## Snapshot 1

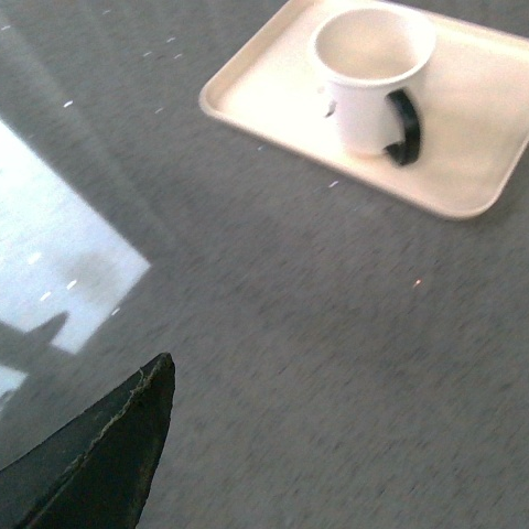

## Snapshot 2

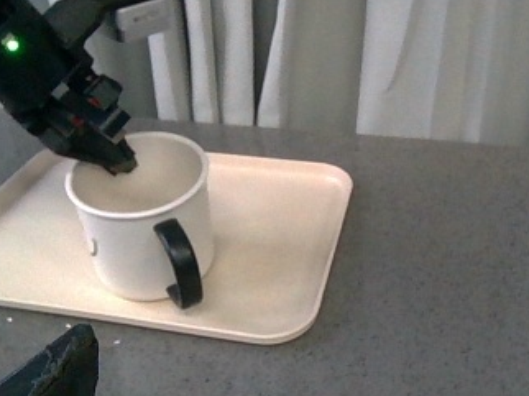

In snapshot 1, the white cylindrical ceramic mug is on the right.
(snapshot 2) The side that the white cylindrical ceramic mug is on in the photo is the left.
